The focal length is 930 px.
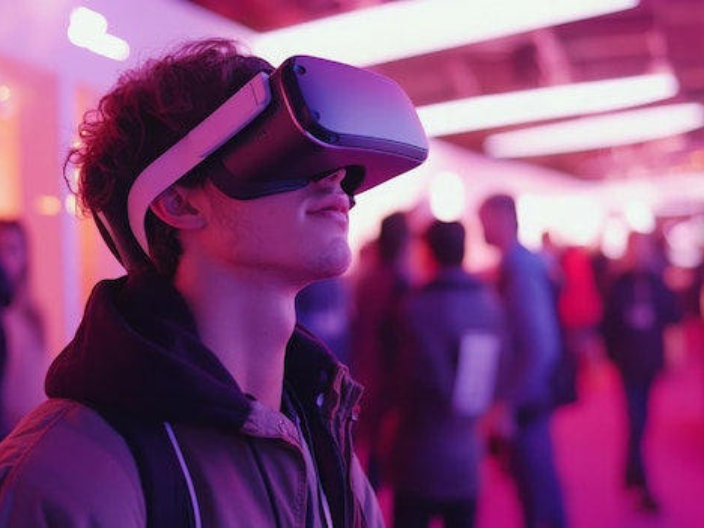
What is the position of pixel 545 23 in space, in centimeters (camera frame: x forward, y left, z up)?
(537, -110, 137)

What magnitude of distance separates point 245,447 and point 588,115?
1032 cm

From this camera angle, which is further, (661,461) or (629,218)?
(629,218)

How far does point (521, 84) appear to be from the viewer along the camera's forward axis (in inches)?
345

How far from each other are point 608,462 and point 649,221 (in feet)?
42.3

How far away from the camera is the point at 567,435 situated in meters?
7.53

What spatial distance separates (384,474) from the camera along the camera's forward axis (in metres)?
3.73

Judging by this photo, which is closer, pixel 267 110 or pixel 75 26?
pixel 267 110

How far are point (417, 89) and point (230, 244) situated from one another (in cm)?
810

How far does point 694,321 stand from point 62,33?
13.7 metres

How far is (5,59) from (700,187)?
70.6 ft

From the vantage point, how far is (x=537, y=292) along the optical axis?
3.73 m

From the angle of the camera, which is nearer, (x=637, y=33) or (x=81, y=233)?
(x=81, y=233)

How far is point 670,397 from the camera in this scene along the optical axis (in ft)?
31.9

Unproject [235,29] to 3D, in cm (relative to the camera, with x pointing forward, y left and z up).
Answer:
(450, 56, 113)

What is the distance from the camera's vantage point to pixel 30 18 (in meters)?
3.42

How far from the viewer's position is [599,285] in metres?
8.83

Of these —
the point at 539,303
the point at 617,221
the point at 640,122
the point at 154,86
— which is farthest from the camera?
the point at 617,221

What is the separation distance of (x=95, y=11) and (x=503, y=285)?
1908 millimetres

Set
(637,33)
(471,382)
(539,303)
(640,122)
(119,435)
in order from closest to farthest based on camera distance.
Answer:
(119,435), (471,382), (539,303), (637,33), (640,122)

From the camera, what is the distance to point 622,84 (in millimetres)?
8866

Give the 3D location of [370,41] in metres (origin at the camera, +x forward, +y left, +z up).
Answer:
(5.36, -0.11, 1.28)

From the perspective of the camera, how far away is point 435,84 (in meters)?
8.98
